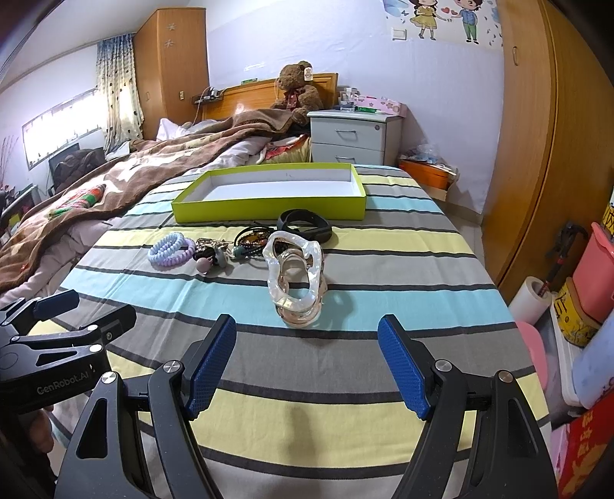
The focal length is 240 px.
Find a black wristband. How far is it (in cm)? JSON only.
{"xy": [321, 233], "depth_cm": 25.2}
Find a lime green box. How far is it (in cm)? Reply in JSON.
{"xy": [259, 191], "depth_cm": 38.5}
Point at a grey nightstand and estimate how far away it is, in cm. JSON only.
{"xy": [342, 136], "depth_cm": 102.1}
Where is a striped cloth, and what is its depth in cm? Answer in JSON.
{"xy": [307, 415], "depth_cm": 12.4}
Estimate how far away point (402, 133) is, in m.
1.23
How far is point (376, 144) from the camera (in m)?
0.96
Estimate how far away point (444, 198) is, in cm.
107.1
